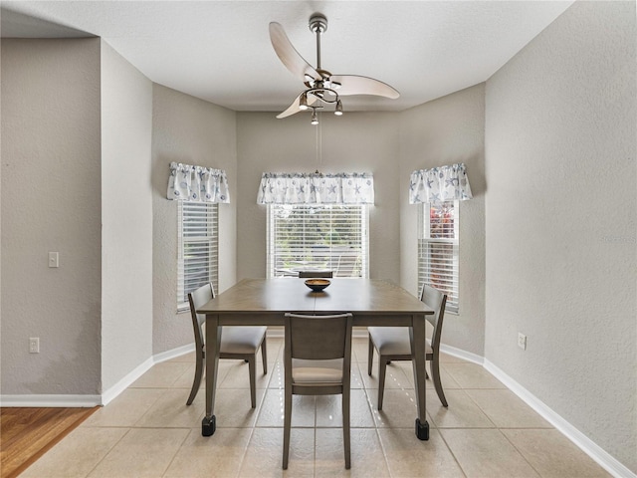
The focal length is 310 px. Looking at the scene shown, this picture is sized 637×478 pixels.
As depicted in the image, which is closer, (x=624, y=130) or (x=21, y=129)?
(x=624, y=130)

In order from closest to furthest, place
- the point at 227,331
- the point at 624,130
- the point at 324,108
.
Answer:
the point at 624,130
the point at 227,331
the point at 324,108

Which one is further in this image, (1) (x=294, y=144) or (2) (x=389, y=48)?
(1) (x=294, y=144)

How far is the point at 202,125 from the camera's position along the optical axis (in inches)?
136

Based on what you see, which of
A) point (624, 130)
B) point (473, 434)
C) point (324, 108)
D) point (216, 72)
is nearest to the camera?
point (624, 130)

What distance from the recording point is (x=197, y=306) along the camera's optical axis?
89.4 inches

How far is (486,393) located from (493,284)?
0.95m

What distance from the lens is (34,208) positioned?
2.33 m

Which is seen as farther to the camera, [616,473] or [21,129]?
[21,129]

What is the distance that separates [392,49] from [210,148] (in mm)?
2143

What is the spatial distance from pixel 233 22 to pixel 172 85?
1.27 metres

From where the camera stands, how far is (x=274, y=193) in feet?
12.2

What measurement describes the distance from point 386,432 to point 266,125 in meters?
3.32

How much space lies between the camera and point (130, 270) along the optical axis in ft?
8.96

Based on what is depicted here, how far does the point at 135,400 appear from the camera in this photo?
240 centimetres

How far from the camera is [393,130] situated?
148 inches

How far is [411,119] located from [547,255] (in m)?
2.14

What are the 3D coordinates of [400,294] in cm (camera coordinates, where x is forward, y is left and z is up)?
(240, -63, -42)

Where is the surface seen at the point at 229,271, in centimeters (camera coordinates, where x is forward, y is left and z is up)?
(371, 105, -38)

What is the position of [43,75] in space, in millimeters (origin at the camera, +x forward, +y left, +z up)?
(2334, 2044, 1216)

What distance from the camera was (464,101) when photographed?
317 centimetres

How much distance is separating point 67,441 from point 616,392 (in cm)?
321

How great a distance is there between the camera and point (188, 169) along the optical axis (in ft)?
10.6
